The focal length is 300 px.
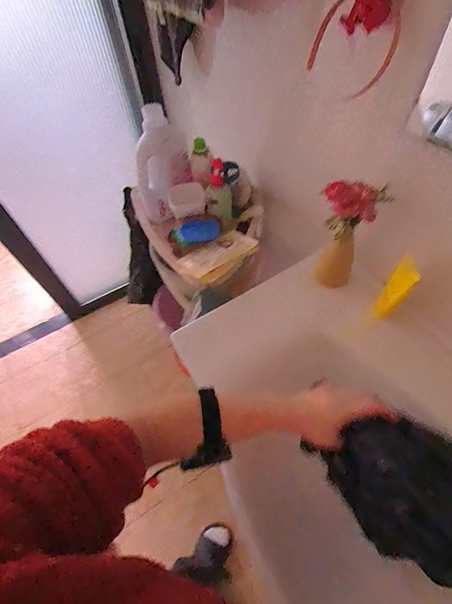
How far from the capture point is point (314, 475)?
60.3 cm

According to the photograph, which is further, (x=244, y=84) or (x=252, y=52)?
(x=244, y=84)

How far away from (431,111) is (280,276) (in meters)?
1.594

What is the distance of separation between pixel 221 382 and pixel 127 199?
1.999ft

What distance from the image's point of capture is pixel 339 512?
56.9 centimetres

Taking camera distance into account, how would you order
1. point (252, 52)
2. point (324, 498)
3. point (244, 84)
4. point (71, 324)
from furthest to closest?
point (71, 324) > point (244, 84) > point (252, 52) > point (324, 498)

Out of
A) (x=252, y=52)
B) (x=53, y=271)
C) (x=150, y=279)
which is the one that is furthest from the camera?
(x=53, y=271)

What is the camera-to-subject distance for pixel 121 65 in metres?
0.951

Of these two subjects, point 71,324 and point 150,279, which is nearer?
point 150,279

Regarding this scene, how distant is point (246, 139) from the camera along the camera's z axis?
37.22 inches

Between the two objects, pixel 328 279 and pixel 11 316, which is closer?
pixel 328 279

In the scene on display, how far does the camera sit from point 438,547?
32.7 cm

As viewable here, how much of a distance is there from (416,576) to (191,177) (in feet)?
2.951

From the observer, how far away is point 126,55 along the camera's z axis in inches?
37.37

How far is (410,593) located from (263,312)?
20.17 inches

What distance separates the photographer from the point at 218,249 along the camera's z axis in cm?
69.6

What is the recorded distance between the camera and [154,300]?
1.170m

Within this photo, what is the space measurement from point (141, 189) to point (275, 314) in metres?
0.499

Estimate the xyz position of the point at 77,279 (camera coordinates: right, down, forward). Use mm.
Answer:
(-702, -106, 1439)

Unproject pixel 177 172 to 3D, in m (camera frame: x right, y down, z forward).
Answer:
(-0.122, -0.325, 0.761)

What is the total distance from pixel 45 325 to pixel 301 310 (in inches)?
55.71

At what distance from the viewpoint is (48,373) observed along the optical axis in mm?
1454

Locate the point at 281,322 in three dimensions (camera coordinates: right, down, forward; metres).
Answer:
(0.118, 0.044, 0.650)
